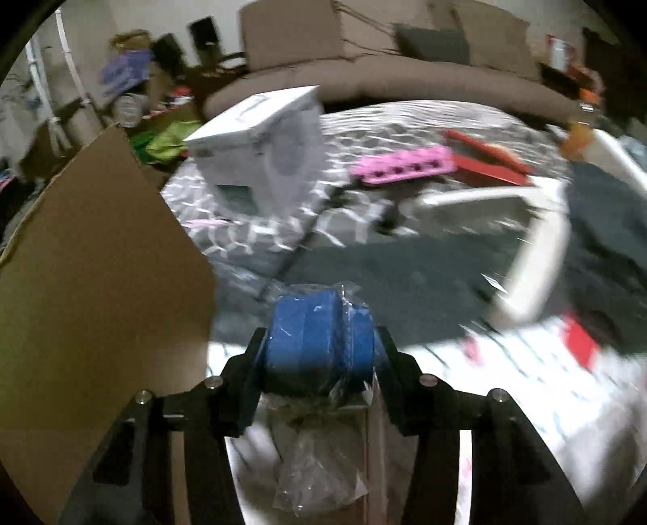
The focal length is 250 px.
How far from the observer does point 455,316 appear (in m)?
0.16

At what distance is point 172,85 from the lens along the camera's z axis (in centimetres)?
102.9

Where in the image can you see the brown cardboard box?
(93, 283)

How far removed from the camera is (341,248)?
204 millimetres

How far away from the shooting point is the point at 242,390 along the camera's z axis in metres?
0.07

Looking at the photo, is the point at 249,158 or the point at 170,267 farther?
the point at 249,158

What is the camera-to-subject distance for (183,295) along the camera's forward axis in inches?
5.84

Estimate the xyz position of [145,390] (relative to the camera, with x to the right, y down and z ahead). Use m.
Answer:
(-0.063, 0.043, 0.065)

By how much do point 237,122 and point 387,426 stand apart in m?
0.24

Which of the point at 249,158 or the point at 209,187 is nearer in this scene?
the point at 249,158

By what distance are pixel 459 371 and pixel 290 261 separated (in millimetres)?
151

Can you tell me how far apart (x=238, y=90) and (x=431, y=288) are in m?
1.01

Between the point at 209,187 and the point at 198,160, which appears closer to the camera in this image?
the point at 198,160

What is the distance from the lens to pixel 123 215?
96mm

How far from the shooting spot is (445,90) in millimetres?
645

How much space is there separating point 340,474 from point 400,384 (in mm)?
87

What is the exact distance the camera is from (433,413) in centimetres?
6.0

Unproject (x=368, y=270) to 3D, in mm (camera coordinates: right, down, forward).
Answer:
(34, 0, 188)
